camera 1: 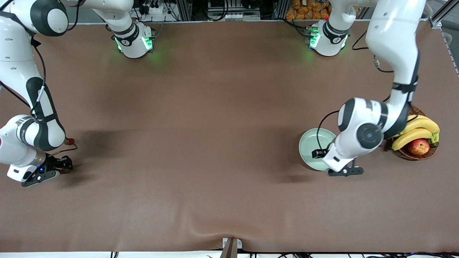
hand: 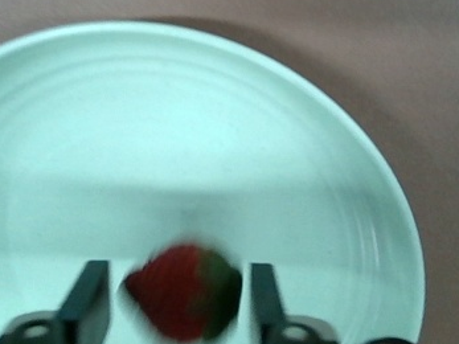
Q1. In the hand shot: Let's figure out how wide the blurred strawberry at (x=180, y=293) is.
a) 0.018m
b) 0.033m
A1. b)

